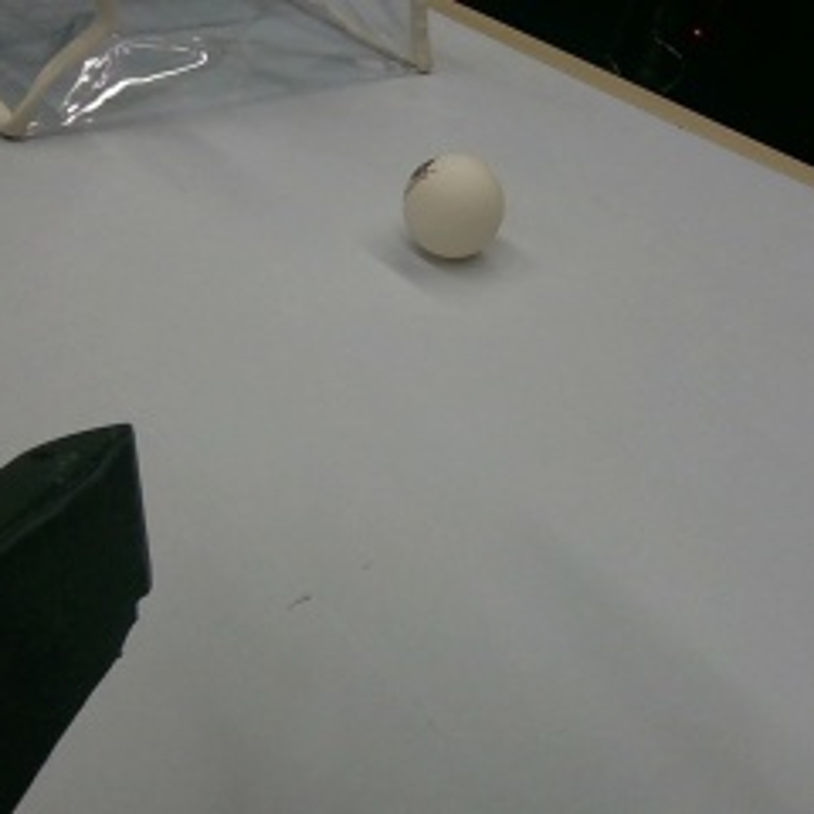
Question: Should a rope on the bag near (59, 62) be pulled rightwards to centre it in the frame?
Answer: Yes

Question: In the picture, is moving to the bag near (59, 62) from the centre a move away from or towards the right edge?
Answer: Away from

